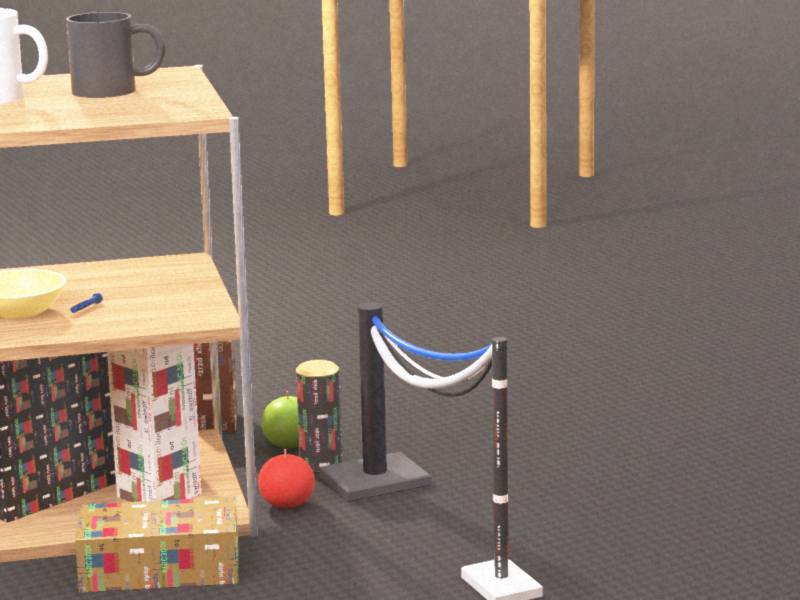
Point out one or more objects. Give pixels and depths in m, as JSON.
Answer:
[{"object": "box", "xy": [155, 423], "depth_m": 2.384}]

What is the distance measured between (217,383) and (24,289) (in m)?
0.335

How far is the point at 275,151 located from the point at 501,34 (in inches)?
55.69

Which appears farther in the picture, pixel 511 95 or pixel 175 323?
pixel 511 95

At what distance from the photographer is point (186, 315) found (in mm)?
2351

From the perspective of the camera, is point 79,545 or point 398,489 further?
point 398,489

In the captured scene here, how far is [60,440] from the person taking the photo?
242.5cm

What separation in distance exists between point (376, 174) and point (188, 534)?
6.157ft

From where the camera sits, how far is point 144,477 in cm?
241.4

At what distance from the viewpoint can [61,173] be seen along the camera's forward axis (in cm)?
410.1

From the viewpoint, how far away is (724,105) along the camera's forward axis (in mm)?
4567

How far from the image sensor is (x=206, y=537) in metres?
2.236

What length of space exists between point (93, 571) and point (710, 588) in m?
0.670

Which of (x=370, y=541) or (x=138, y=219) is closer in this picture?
(x=370, y=541)

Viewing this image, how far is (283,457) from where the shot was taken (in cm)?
244.3

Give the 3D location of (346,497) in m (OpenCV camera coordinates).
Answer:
(-0.064, 0.238, 2.467)

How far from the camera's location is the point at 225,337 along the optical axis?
230.4 cm

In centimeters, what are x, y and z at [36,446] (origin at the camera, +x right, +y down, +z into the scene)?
(-42.6, 17.2, 240.1)
